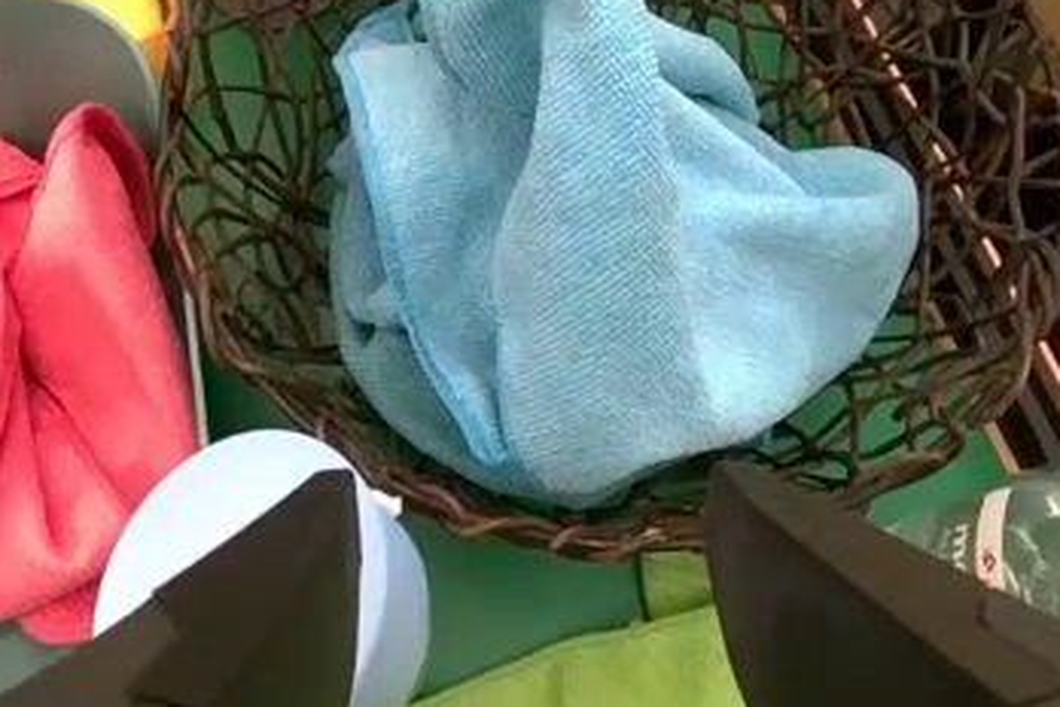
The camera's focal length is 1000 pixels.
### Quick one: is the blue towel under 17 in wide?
yes

